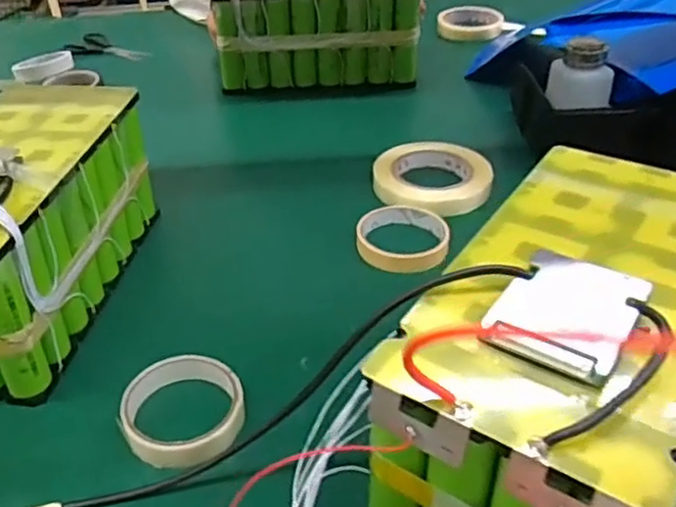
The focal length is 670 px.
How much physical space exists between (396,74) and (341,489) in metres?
0.621

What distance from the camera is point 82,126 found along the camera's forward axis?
0.561m

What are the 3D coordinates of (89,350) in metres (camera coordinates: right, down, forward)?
(-0.207, 0.081, 0.540)

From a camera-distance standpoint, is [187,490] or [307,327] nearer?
[187,490]

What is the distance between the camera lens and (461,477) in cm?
34.9

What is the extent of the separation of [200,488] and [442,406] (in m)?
0.197

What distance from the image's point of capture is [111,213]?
1.903 ft

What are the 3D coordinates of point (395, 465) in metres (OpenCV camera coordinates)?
(0.029, 0.111, 0.362)

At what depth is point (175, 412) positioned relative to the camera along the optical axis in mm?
476

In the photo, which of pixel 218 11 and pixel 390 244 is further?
pixel 218 11

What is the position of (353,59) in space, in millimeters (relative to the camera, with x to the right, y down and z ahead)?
(20, -261, 898)

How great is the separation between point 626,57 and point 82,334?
67.9 centimetres

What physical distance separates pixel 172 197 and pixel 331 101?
0.322 metres

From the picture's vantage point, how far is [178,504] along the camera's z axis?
1.400 ft

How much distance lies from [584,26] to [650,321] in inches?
22.54

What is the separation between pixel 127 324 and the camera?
566mm

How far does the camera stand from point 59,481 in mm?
440

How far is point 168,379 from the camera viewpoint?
1.594ft

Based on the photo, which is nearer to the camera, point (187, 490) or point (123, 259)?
point (187, 490)

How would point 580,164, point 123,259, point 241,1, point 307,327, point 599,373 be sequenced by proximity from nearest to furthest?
1. point 599,373
2. point 580,164
3. point 307,327
4. point 123,259
5. point 241,1

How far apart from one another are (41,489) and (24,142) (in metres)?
0.284

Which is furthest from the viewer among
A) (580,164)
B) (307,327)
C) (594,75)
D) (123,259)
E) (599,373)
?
(594,75)

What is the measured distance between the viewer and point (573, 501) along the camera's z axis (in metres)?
0.295
